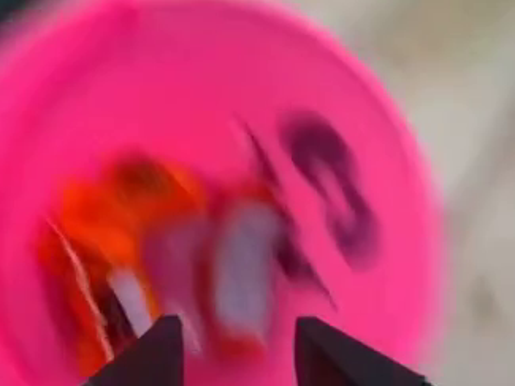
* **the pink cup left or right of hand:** Left
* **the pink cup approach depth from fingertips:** 0.087 m
